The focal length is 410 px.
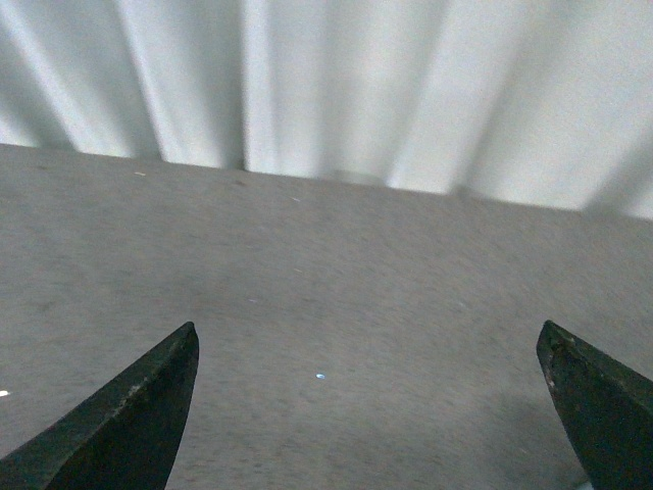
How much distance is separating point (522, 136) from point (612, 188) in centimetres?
16.2

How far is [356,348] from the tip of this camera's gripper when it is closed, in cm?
32.5

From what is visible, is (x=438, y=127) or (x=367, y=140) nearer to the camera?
(x=438, y=127)

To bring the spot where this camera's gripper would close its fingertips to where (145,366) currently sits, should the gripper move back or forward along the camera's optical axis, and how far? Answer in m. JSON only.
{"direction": "back", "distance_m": 0.022}

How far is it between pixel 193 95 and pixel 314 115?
0.149 m

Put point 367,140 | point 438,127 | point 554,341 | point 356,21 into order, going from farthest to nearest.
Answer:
point 367,140 → point 438,127 → point 356,21 → point 554,341

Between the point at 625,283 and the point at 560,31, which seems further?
the point at 625,283

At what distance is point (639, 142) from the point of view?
1.512 ft

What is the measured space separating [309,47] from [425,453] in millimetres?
411

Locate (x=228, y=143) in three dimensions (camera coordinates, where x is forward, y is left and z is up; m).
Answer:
(0.564, 0.136, 0.149)

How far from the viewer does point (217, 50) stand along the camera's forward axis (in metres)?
0.460

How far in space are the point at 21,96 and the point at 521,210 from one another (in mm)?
708

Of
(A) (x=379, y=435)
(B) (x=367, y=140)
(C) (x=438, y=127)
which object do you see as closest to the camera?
(A) (x=379, y=435)

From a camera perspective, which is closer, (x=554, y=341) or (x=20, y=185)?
(x=554, y=341)

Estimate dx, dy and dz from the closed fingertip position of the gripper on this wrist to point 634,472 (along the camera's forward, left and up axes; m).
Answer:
(-0.029, -0.047, -0.019)

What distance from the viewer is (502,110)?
0.465 meters

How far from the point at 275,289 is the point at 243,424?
14.7 cm

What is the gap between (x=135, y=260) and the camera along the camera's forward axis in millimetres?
473

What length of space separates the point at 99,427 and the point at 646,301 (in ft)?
1.897

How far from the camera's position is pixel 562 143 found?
0.470 meters

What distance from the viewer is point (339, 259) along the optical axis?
1.601 feet

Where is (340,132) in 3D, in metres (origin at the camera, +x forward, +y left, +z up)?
(0.527, -0.018, 0.154)

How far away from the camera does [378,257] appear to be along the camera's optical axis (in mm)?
493

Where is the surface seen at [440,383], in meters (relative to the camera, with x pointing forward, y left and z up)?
(0.397, -0.112, -0.129)

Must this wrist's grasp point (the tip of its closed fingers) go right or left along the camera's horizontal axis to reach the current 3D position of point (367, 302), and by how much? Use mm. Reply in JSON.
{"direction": "right", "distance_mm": 37}

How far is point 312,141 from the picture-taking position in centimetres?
53.0

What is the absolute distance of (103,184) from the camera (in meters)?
0.554
